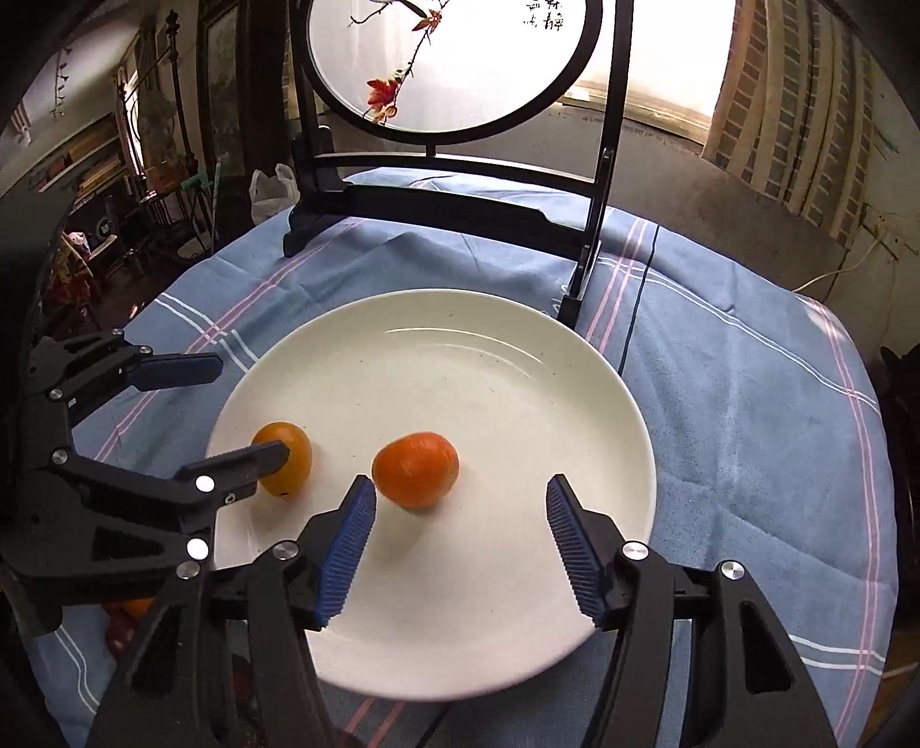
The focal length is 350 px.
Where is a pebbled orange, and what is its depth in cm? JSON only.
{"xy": [413, 471], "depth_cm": 15.9}
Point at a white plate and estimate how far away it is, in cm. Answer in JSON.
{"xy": [461, 603], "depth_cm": 14.9}
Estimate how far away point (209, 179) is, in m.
1.214
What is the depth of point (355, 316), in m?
0.249
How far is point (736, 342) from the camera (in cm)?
28.1
